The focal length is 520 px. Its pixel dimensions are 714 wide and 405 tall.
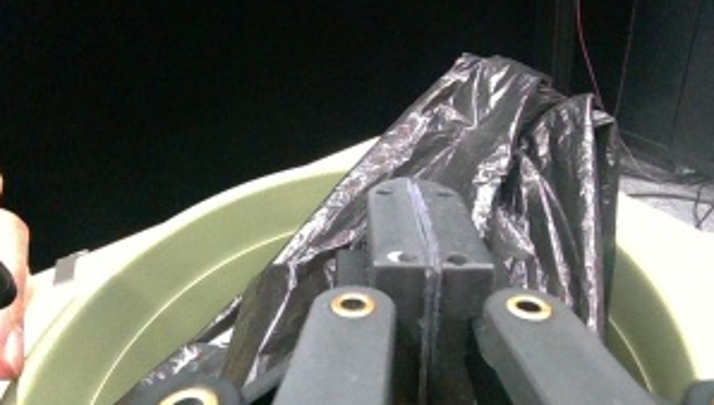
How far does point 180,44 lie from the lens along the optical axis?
1.093 metres

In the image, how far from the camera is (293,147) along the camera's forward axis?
4.422 feet

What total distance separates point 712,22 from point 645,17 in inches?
6.09

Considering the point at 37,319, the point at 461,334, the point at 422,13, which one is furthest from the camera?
the point at 422,13

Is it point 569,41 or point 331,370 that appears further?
point 569,41

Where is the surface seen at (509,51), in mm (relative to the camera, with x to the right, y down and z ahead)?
(455, -453, 1540)

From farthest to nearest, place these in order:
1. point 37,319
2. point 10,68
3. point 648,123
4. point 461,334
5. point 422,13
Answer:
1. point 648,123
2. point 422,13
3. point 10,68
4. point 37,319
5. point 461,334

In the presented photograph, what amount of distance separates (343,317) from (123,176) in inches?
48.17

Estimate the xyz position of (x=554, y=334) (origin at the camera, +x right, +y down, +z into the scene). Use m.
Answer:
(0.025, 0.016, 0.065)

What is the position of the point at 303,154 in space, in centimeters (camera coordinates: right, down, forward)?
(-14.2, -12.7, 137.3)

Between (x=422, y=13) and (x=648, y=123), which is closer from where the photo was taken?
(x=422, y=13)

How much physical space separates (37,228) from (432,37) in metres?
1.064

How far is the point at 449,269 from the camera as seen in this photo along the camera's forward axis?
3.03 inches

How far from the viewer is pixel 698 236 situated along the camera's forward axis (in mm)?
464

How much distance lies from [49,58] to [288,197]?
967 mm

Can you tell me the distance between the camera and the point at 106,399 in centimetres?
20.1

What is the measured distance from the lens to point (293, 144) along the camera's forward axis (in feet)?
4.405

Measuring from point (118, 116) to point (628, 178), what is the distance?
1.466 metres

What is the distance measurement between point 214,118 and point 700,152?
1356 mm

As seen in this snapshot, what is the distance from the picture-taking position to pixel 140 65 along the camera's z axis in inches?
42.39

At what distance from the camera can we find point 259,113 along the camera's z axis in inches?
49.51

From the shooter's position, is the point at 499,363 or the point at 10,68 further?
the point at 10,68

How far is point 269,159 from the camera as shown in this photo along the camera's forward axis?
1.330 m
